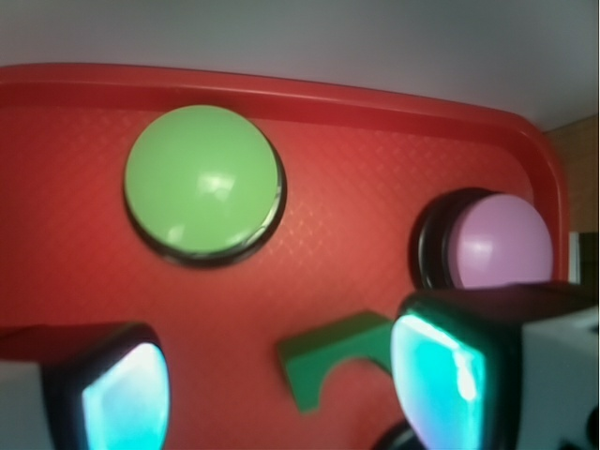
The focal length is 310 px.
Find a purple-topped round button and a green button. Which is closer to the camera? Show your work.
Purple-topped round button: at (501, 243), depth ≈ 16.4 cm
Green button: at (204, 178), depth ≈ 14.0 cm
Comparison: 14.0 < 16.4
Closer: green button
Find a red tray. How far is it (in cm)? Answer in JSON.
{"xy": [367, 155], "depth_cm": 19.1}
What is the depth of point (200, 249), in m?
0.14
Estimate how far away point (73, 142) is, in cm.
16.4
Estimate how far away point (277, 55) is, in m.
0.15
